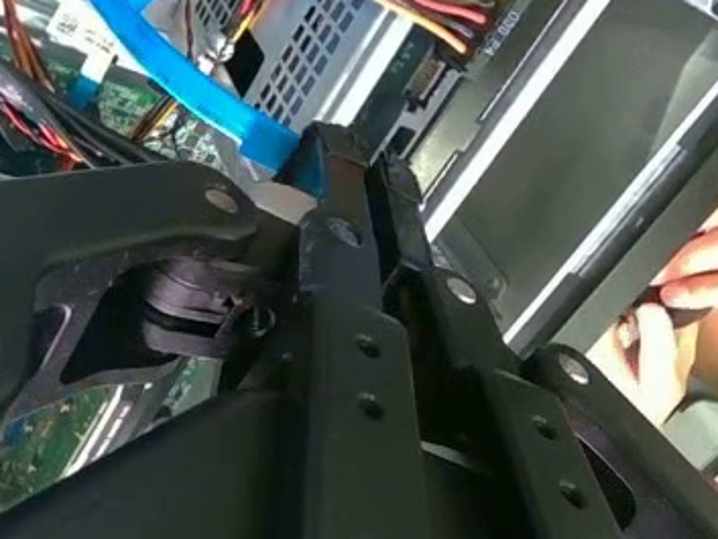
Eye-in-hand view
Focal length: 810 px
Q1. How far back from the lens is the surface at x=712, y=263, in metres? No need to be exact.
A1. 0.46 metres

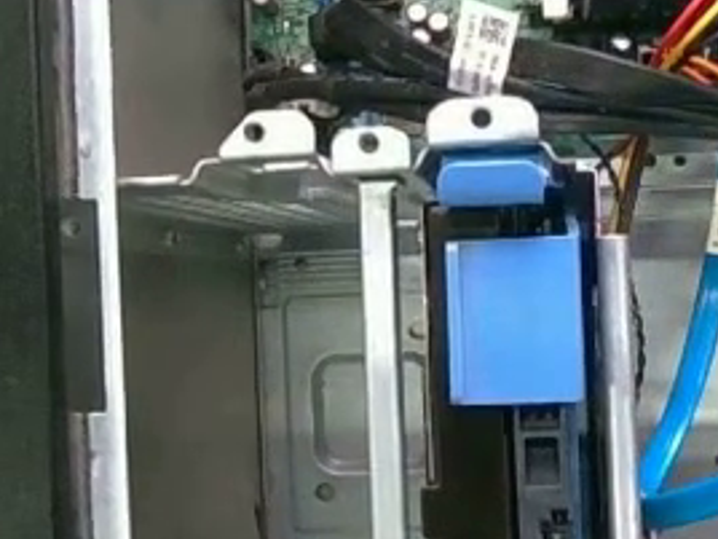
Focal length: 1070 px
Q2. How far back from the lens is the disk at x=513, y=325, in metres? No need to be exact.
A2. 0.16 metres

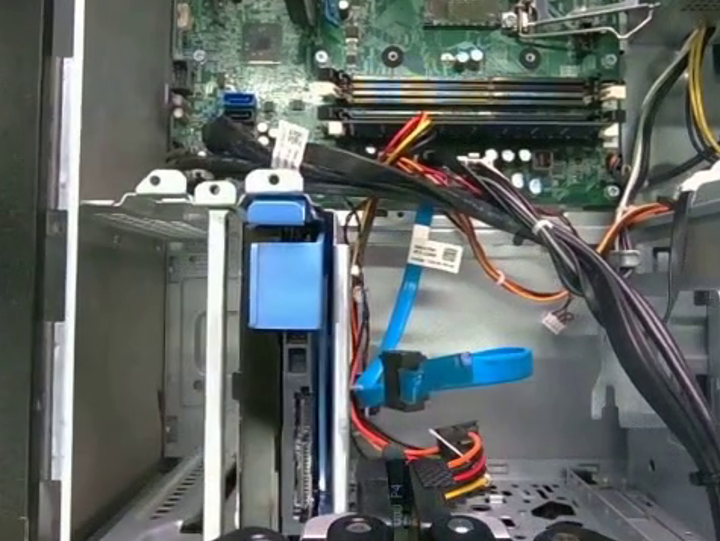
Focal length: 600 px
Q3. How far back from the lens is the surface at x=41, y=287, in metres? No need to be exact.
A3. 0.17 metres

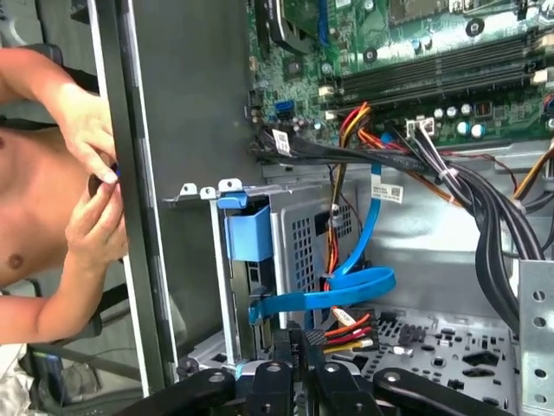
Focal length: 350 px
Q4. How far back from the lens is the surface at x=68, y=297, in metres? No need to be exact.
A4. 0.59 metres

